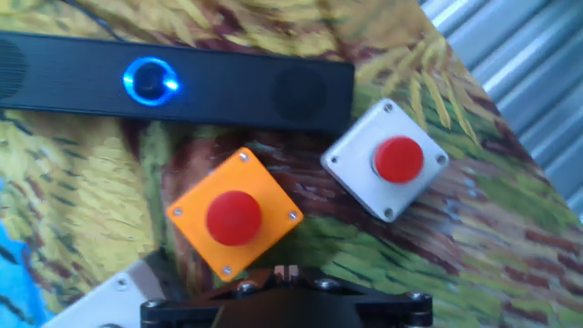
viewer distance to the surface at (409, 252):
38.7cm
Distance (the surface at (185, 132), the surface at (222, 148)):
3.7cm
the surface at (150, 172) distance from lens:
37.3cm
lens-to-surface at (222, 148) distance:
37.7cm
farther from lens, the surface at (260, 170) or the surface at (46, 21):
The surface at (46, 21)
